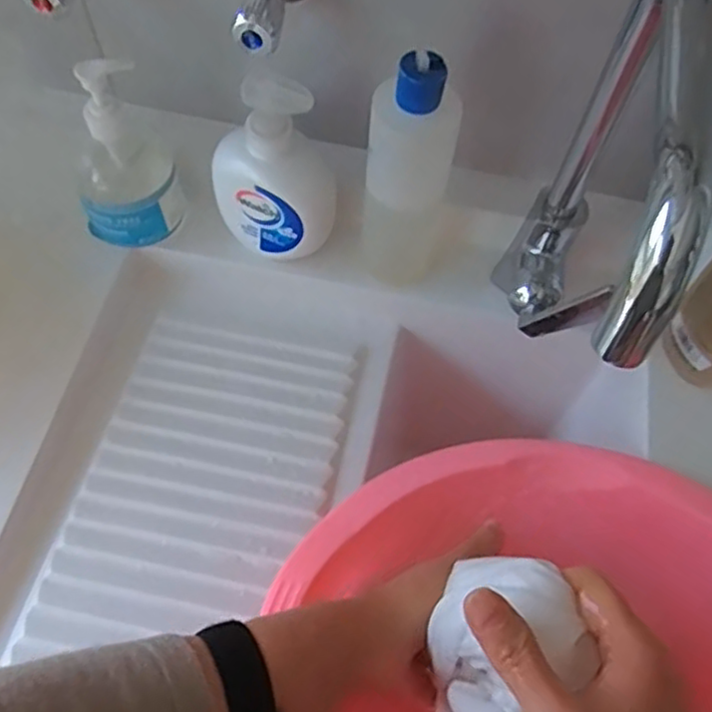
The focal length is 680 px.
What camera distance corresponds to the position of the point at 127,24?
0.580 meters

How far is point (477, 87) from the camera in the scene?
56.4 centimetres

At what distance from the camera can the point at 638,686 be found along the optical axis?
10.55 inches

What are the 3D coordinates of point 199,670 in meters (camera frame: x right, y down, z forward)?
(-0.070, 0.141, 0.306)

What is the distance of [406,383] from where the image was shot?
0.778 metres

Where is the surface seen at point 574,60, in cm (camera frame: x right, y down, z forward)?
(17.1, -23.0, 53.4)

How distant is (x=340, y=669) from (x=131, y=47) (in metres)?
0.528

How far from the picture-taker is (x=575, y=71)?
53.7cm

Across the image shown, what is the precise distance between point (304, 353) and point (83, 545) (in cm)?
24.1

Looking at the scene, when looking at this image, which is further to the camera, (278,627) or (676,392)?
(676,392)

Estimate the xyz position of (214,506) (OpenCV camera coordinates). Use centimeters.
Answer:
(-11.1, 11.8, 53.9)

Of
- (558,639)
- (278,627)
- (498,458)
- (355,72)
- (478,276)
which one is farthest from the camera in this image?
(478,276)

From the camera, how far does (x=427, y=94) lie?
457 mm

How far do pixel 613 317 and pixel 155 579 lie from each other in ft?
1.279

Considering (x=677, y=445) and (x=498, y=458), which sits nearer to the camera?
(x=498, y=458)

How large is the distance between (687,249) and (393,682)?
0.891ft

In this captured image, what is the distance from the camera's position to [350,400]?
23.28 inches

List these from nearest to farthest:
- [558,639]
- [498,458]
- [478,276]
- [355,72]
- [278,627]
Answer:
[558,639]
[278,627]
[498,458]
[355,72]
[478,276]

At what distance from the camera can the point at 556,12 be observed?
519mm

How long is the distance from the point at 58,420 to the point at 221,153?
0.830 ft

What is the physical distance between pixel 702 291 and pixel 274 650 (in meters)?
0.381

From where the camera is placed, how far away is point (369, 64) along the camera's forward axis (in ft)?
1.825
